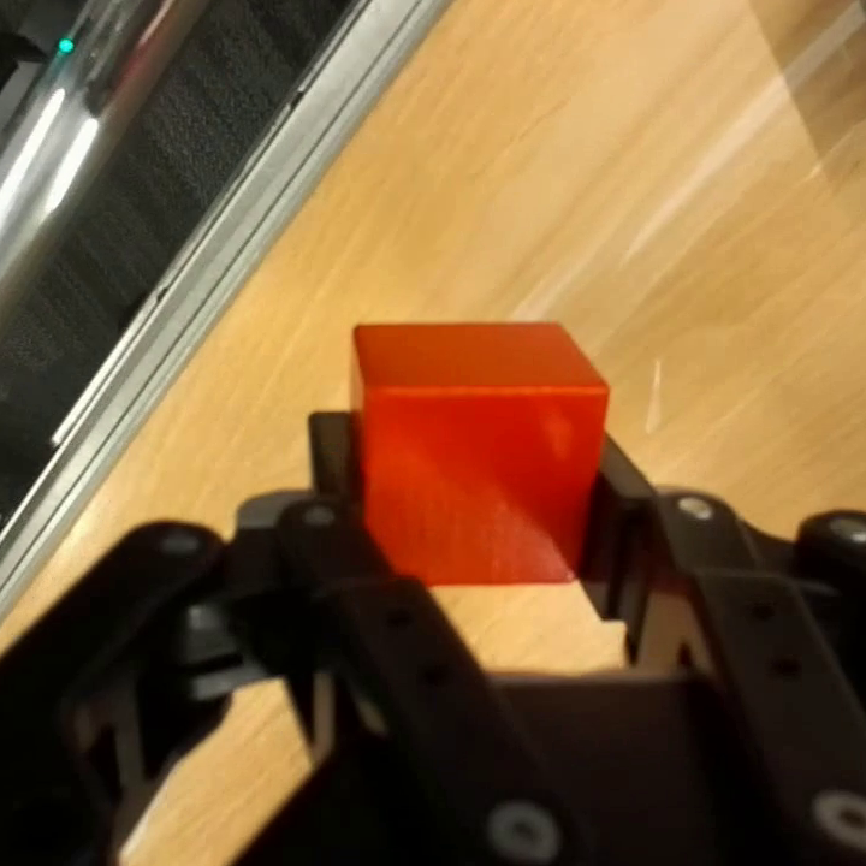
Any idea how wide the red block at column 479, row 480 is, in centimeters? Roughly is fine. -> 4
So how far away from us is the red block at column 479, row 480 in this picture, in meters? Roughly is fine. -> 0.14
